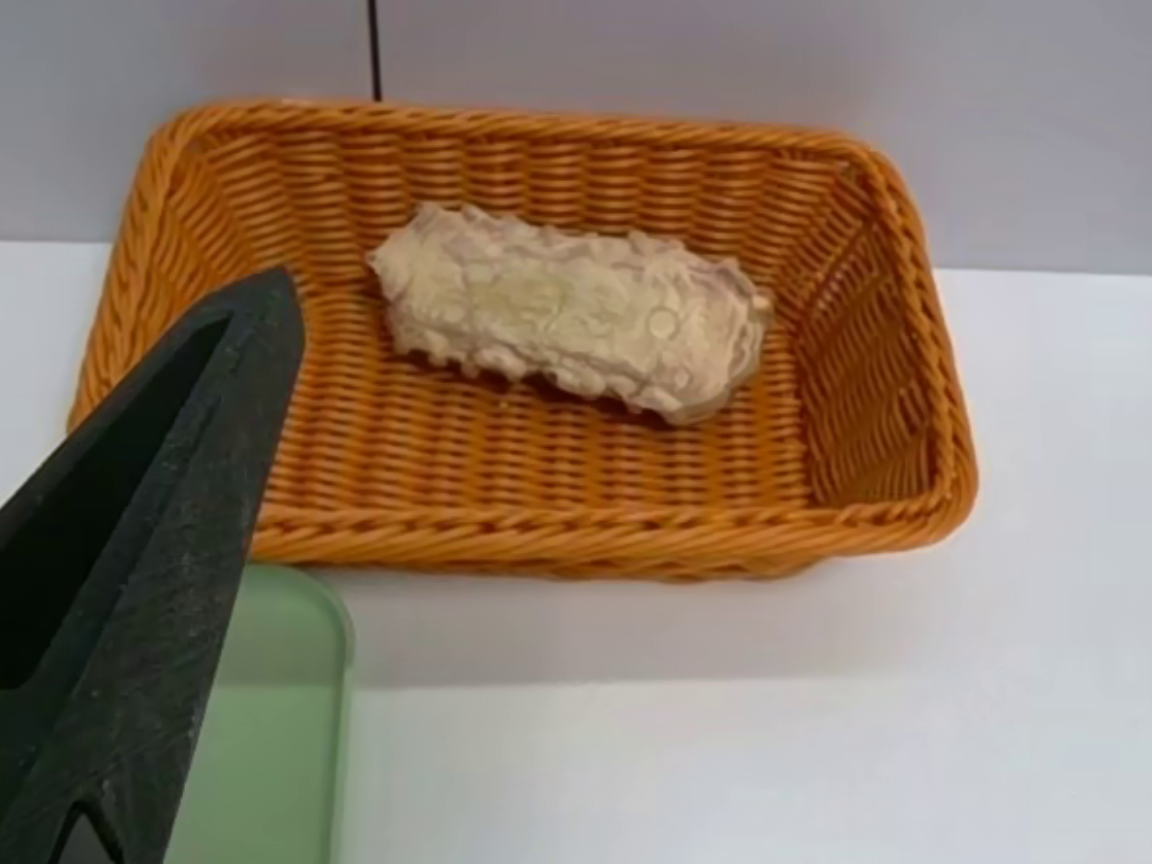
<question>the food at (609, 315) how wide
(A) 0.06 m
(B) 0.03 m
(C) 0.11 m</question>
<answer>(A)</answer>
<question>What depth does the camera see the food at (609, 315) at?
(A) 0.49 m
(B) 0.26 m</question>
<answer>(A)</answer>
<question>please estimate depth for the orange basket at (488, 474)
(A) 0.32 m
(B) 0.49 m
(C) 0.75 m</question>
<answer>(B)</answer>
